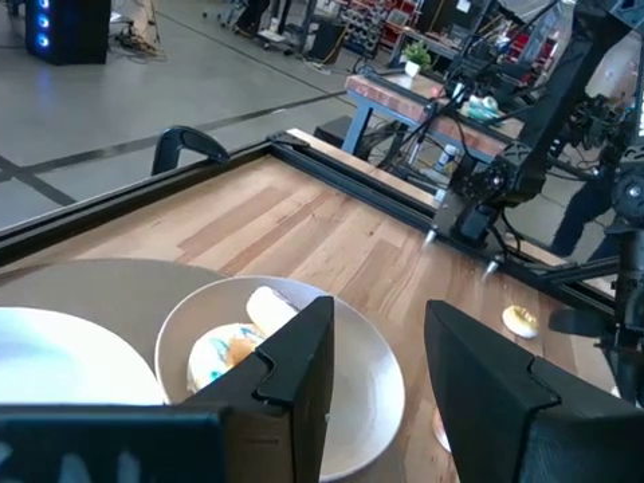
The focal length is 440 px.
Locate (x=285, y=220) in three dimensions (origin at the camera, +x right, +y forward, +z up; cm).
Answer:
(-5.0, 60.5, 2.8)

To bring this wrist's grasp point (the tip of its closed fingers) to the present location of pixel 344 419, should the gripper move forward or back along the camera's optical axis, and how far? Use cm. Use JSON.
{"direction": "forward", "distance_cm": 23.9}

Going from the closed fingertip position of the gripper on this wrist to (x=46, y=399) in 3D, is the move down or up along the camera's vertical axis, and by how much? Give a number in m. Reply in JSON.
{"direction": "down", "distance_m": 0.083}

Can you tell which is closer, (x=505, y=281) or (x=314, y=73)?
(x=505, y=281)

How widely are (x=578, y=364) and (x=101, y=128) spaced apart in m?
2.925

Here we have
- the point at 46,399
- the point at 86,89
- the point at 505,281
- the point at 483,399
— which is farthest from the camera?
the point at 86,89

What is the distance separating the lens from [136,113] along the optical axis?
3.134m

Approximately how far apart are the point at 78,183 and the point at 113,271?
206.5 centimetres

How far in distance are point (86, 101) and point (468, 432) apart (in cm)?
350.7

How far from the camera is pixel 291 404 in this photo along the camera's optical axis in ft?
0.191

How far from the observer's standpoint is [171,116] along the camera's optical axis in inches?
129.57

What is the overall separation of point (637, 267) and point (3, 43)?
13.973 feet

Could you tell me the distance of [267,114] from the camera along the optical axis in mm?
4002

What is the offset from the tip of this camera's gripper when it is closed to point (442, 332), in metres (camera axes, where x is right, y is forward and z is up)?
(0.008, -0.018, 0.001)

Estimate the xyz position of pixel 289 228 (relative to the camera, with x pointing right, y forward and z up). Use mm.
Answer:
(-43, 592, 17)

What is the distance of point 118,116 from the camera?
3.003 m

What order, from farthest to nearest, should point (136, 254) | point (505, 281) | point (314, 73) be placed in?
point (314, 73)
point (505, 281)
point (136, 254)

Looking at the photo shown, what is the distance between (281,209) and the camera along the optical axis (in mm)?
629

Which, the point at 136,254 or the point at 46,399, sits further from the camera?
the point at 136,254

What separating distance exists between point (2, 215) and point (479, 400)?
2.202 metres

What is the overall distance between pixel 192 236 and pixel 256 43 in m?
5.943

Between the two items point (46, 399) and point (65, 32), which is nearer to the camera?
point (46, 399)

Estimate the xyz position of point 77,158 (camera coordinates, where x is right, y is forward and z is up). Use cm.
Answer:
(-129.4, 238.2, 43.7)

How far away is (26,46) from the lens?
3430mm

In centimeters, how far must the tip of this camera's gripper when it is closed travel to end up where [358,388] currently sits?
28.9

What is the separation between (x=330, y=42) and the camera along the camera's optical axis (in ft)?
17.815

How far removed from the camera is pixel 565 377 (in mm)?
65
